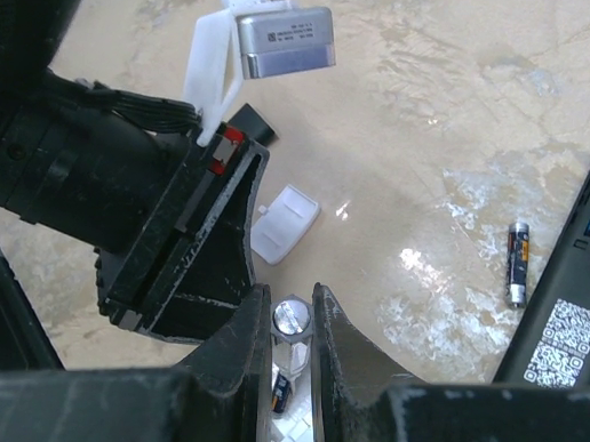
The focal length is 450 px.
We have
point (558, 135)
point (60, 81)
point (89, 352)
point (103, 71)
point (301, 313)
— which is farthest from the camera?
point (103, 71)

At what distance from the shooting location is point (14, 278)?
1.237 feet

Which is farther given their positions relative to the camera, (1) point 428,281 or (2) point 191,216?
(1) point 428,281

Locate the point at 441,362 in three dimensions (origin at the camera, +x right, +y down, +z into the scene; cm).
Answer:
(7.5, 7.2, 22.4)

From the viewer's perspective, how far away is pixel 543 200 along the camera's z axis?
23.6 centimetres

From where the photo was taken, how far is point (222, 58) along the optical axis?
0.175 meters

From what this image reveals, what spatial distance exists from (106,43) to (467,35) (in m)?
0.348

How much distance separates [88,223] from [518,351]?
195mm

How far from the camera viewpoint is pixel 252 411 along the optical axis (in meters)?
0.069

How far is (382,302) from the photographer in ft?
0.816

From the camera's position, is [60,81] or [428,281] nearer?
[60,81]

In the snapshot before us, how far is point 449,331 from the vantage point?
0.229 metres

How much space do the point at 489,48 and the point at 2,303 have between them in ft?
1.327

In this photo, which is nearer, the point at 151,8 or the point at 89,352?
the point at 89,352

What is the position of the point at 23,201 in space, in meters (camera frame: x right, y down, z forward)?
(-0.102, -0.007, 0.169)

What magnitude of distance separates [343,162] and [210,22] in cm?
13.5

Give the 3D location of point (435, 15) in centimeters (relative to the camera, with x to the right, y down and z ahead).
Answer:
(9.6, -14.1, 31.2)

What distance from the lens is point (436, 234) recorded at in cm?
25.2

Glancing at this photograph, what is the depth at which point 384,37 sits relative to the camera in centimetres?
32.2

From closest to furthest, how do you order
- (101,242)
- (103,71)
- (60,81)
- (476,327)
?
(60,81) < (101,242) < (476,327) < (103,71)

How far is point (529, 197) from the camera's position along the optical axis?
0.787 ft
